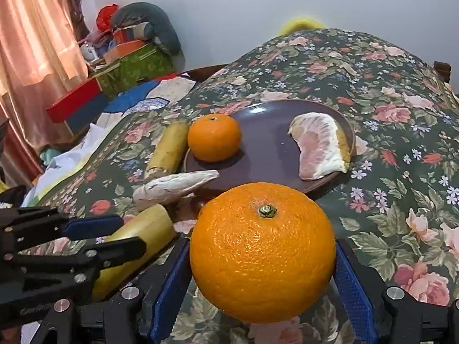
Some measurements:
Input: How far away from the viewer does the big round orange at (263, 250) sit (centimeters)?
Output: ~8.6 centimeters.
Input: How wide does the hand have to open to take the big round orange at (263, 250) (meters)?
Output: ~0.060 meters.
